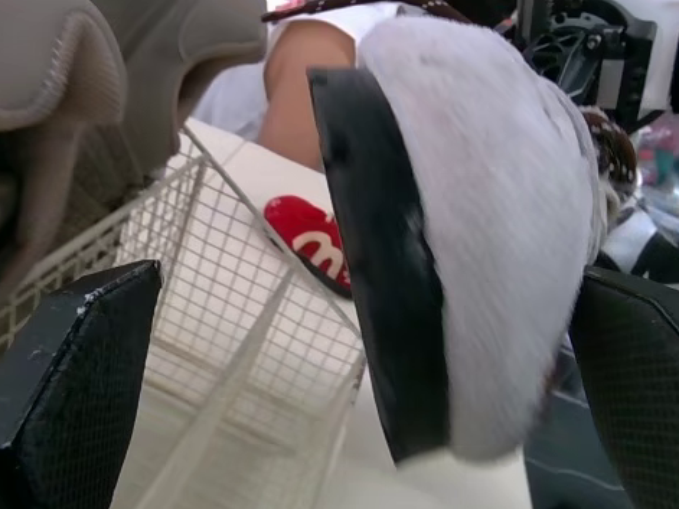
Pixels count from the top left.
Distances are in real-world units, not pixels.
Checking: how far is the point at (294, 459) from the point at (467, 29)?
36.3 cm

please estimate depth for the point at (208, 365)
43.3 cm

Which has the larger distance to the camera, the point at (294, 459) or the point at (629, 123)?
the point at (294, 459)

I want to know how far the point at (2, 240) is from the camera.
15.9 cm

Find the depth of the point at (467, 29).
9.4 cm

